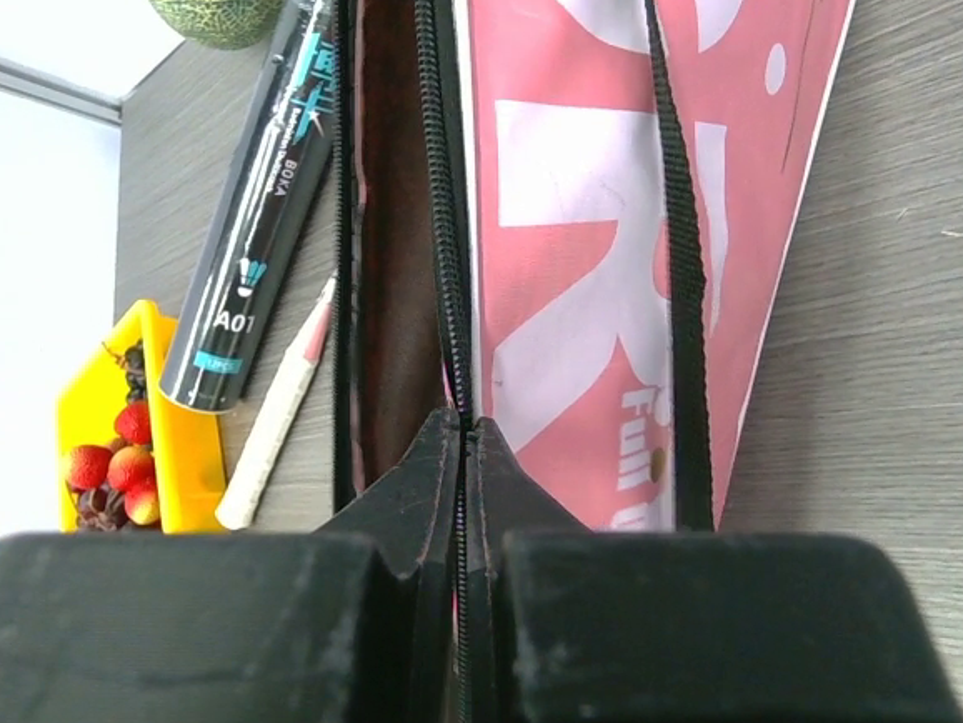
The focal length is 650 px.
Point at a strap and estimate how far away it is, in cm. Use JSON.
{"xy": [683, 235], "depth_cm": 17.6}
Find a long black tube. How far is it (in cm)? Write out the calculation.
Pixel: (284, 147)
Endpoints: (231, 171), (313, 198)
Size in the image = √((313 - 231)² + (198 - 171)²) = 86 px
Physical size ≈ 6.2 cm
Depth = focal length × physical size / size in the image = 650 × 6.2 / 86 = 46.9 cm
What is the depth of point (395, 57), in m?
0.154
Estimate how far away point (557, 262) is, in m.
0.157
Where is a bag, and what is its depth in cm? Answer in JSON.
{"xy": [573, 164], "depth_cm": 15.8}
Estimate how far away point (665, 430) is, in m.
0.191
